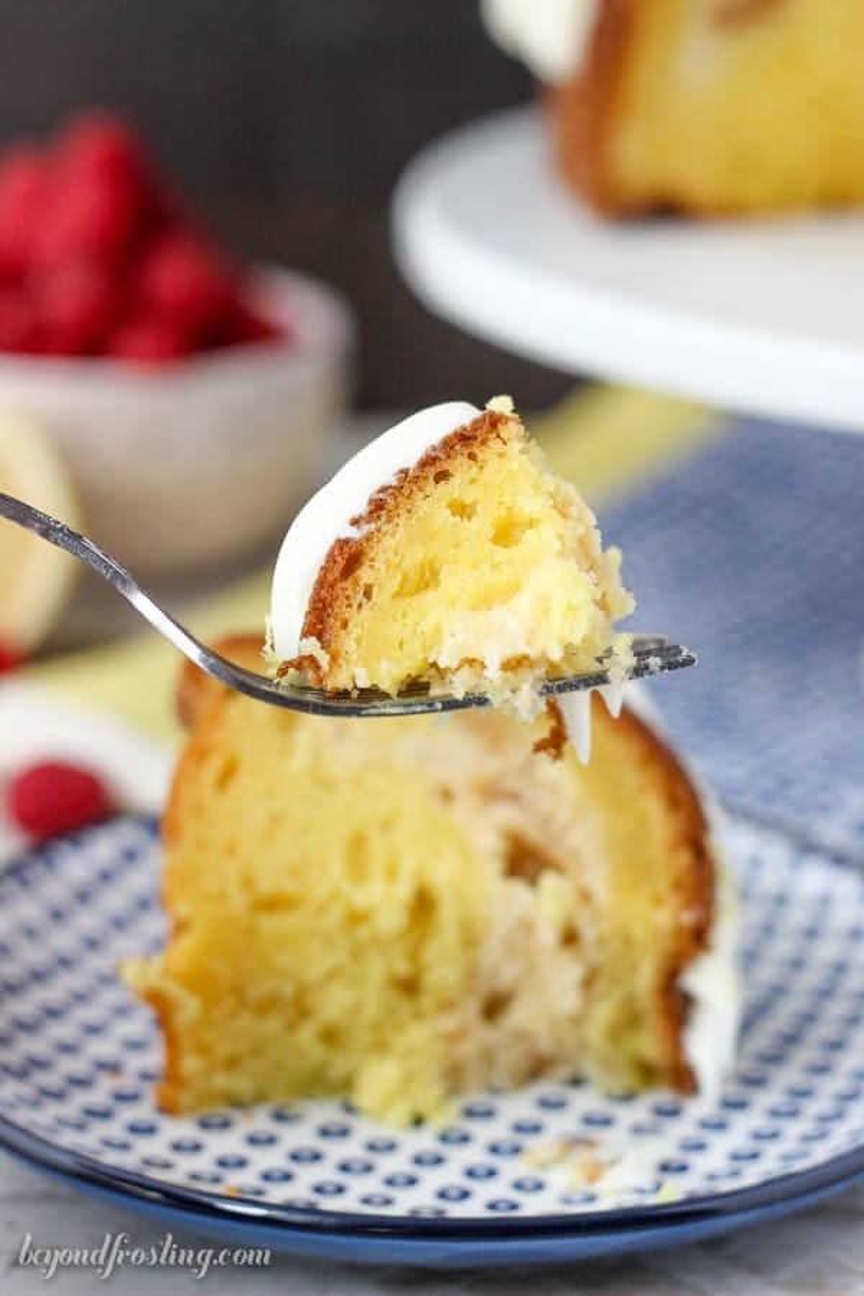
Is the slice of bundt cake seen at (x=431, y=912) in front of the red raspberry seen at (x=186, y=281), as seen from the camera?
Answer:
yes
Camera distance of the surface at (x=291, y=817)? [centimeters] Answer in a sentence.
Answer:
The depth is 44.3 cm.
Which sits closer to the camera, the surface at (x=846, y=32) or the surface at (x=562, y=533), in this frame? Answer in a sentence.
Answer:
The surface at (x=562, y=533) is in front.
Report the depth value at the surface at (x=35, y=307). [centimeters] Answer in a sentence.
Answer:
I'd say 66.9 cm.
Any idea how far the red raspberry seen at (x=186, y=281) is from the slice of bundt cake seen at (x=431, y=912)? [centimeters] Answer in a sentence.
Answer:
That's roughly 25.5 cm.
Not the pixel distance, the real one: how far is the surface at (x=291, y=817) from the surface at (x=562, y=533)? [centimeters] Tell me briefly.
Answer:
Around 7.4 cm.
